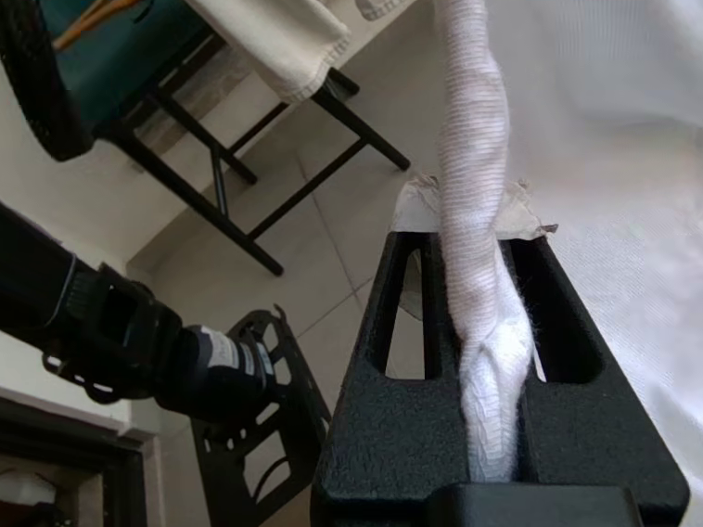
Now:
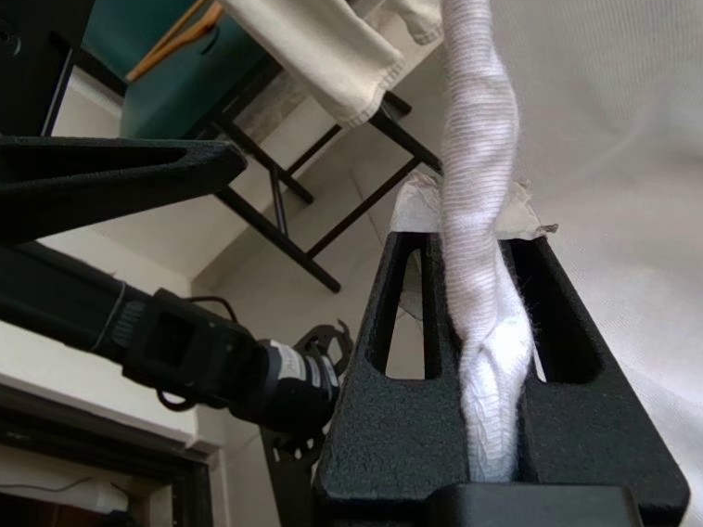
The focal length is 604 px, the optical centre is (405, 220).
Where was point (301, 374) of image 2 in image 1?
[234, 362]
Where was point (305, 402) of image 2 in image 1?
[237, 391]
